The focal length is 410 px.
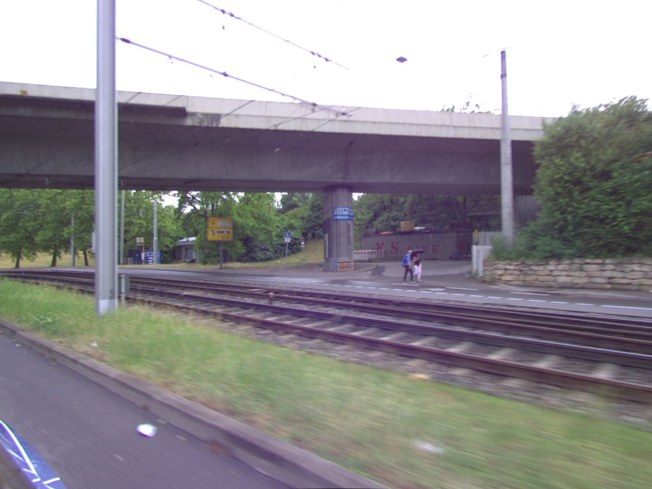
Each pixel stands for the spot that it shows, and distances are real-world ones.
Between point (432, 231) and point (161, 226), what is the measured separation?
40193mm

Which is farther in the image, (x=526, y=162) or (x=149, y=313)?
(x=526, y=162)

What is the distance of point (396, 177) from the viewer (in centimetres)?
2997

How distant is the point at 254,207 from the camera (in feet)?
170

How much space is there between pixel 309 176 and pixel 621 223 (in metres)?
18.7

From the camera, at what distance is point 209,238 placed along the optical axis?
44.9 m

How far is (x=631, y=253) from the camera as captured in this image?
56.1 feet

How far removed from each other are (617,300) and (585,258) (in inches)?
142

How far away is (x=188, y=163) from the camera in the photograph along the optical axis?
27.2 m

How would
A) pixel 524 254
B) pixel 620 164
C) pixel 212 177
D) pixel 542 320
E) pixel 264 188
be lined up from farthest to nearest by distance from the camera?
1. pixel 264 188
2. pixel 212 177
3. pixel 524 254
4. pixel 620 164
5. pixel 542 320

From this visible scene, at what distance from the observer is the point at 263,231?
4834 centimetres

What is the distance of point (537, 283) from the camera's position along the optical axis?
59.9 feet

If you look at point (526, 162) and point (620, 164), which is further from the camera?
point (526, 162)

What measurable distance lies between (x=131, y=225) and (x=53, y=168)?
34.2m

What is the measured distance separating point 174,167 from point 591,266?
79.7ft

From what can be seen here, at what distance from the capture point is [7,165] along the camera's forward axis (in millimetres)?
25106

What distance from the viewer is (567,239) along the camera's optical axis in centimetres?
1838

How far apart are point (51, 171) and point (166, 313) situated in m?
20.8

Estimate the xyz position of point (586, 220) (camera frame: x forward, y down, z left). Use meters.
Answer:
(17.49, -1.04, -11.47)

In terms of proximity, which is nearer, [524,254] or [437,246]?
[524,254]

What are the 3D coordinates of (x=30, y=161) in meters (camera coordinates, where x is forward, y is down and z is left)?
(25.30, -4.89, 17.89)

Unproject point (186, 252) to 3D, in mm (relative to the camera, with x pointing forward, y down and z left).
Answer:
(72532, 1420, 24574)

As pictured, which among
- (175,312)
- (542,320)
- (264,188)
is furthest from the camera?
(264,188)
